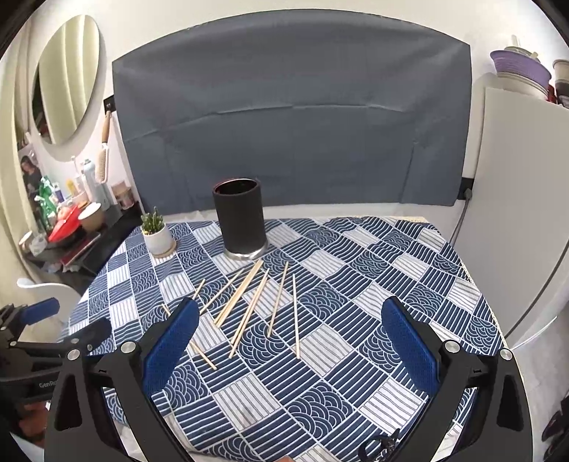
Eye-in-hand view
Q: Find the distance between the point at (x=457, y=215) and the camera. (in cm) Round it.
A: 69 cm
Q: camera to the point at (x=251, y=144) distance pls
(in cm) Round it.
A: 61 cm
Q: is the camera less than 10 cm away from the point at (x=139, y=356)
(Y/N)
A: Y
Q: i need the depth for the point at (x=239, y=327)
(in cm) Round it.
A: 36 cm
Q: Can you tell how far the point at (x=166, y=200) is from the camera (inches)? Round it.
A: 28 in
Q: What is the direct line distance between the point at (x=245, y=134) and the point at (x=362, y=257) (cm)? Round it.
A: 45 cm
